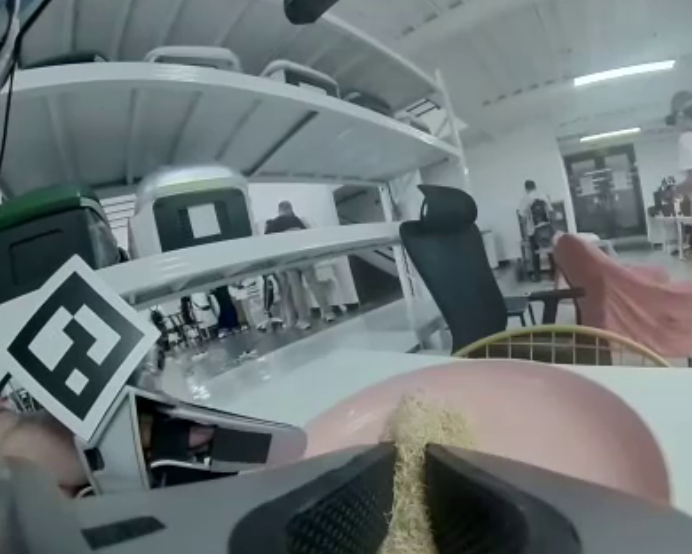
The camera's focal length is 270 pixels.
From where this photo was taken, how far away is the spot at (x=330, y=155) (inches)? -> around 47.9 in
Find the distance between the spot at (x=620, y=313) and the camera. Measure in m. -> around 0.754 m
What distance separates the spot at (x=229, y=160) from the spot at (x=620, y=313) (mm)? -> around 1742 mm
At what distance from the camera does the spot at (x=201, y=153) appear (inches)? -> around 36.7 in
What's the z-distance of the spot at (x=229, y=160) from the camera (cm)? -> around 106.1 cm
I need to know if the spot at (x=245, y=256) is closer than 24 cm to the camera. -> no
